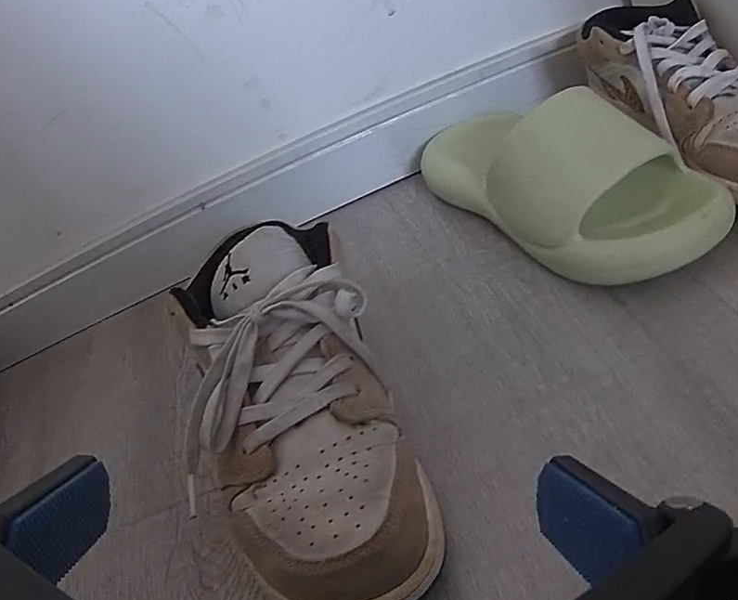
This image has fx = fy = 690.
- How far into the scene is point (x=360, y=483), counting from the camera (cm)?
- 25.1 cm.
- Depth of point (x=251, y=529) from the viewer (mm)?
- 253 mm.
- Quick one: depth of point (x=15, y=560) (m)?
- 0.070 m.
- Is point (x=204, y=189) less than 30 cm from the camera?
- No.
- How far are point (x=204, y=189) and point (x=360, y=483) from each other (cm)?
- 31.6 cm.
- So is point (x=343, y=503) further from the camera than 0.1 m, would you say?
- Yes.
